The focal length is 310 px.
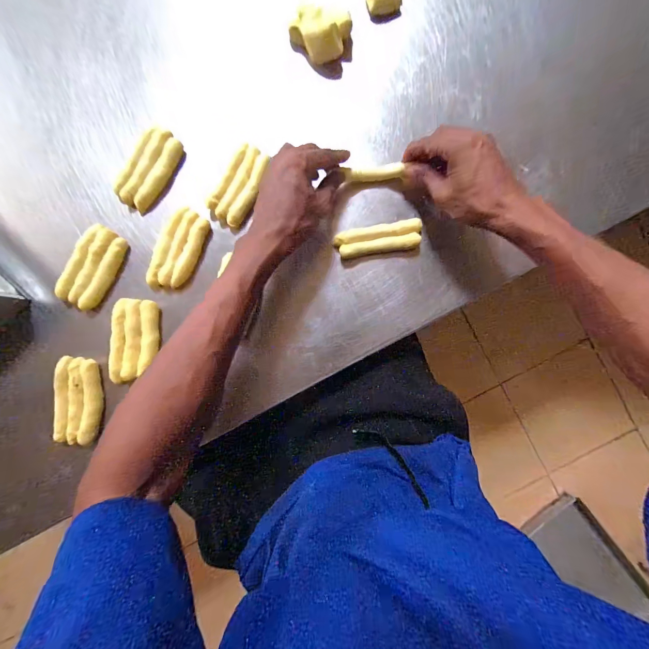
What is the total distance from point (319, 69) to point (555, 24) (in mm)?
330

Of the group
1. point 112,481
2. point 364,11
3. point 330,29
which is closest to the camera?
point 112,481

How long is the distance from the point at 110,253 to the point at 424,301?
15.95 inches

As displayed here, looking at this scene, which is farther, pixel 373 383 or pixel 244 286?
pixel 373 383

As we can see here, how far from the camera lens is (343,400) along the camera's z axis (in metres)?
0.443

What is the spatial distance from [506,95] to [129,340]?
0.587m

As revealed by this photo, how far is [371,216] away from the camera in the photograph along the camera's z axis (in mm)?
410

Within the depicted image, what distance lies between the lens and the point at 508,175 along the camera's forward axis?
308mm

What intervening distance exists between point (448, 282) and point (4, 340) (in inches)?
22.06

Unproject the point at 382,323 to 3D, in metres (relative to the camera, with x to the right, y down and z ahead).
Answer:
(0.076, -0.002, 0.404)

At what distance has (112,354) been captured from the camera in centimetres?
38.9

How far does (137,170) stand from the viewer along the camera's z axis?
39.6 centimetres

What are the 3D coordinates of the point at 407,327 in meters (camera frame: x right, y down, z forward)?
(0.107, 0.004, 0.402)

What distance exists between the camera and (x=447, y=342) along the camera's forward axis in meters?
0.445

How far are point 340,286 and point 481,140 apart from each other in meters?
0.212

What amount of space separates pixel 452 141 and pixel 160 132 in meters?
0.359

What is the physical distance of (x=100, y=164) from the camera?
411mm

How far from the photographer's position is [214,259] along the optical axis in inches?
16.26

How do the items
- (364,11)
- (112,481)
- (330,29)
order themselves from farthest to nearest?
(364,11) > (330,29) > (112,481)

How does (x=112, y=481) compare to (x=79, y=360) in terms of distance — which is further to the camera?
(x=79, y=360)

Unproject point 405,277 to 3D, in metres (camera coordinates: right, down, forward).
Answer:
(0.106, -0.061, 0.402)

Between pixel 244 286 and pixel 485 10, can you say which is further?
pixel 485 10

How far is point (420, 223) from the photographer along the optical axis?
0.387 m
